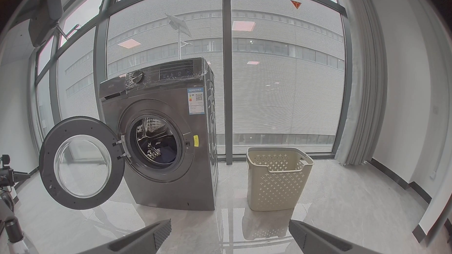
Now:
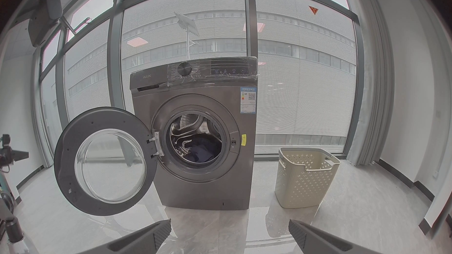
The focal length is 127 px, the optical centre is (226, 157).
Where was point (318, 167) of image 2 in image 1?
[292, 168]
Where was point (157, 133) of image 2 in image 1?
[123, 136]
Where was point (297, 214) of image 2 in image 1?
[266, 218]
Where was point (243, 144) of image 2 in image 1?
[196, 145]
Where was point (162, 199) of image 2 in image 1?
[135, 198]
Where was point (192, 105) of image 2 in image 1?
[148, 110]
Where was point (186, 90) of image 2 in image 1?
[141, 96]
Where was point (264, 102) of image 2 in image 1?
[241, 101]
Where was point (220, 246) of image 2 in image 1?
[180, 244]
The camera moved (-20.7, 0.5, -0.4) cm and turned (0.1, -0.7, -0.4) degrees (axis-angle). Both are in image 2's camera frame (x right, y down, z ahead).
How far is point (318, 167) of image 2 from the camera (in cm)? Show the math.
Match in image 1: (292, 168)
Lens distortion: too large to triangulate
Depth ≈ 83.6 cm
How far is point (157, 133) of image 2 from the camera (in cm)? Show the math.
Match in image 1: (123, 136)
Lens distortion: too large to triangulate
Depth ≈ 57.2 cm
